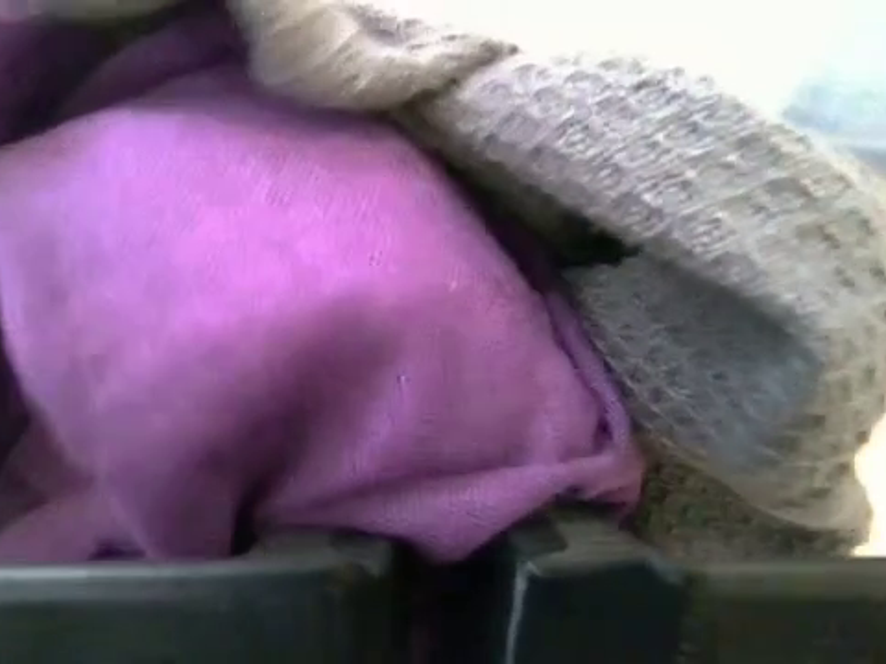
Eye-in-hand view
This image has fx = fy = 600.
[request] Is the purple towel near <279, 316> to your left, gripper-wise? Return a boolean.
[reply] true
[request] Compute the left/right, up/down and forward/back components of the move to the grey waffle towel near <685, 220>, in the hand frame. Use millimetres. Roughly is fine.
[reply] right: 28 millimeters, up: 44 millimeters and back: 26 millimeters
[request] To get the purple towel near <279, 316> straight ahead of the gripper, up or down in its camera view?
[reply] up
